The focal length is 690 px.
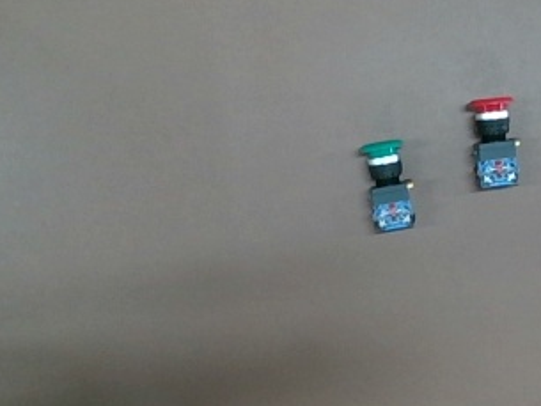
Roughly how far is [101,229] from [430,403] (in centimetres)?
34.7

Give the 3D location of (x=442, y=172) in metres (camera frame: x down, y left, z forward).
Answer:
(-0.028, -0.156, 0.611)

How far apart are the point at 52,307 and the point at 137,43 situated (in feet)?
0.848

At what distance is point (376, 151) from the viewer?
0.597 metres

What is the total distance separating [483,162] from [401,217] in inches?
3.37

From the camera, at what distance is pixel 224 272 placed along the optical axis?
65.2 centimetres

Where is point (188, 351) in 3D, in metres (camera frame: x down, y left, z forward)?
(0.142, 0.075, 0.663)

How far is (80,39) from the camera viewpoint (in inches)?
25.88

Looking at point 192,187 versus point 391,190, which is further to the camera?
point 192,187

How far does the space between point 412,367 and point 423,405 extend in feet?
0.126

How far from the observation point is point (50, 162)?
2.202 feet

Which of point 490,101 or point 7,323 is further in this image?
point 7,323

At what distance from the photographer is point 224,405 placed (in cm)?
66.2

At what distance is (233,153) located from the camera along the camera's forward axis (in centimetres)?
64.2

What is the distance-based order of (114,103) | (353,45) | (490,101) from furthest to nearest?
(114,103) > (353,45) > (490,101)

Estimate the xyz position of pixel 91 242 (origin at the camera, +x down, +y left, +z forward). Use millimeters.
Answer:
(37, 163, 671)

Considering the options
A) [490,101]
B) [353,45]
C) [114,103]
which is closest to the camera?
[490,101]

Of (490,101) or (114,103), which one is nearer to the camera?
(490,101)

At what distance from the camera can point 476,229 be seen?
60.9 centimetres

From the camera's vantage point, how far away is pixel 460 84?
602mm

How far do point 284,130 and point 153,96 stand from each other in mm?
122

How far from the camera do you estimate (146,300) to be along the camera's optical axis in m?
0.666

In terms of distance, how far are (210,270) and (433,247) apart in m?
0.208
